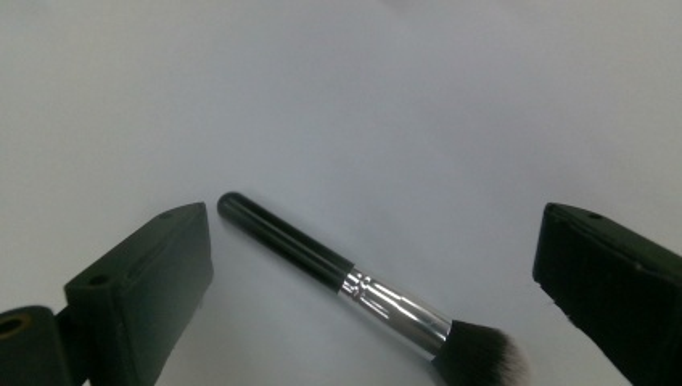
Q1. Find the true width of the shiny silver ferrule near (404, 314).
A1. About 16mm.

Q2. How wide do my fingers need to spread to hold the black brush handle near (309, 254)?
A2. Around 15mm across.

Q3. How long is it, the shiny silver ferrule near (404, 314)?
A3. It measures roughly 51mm.

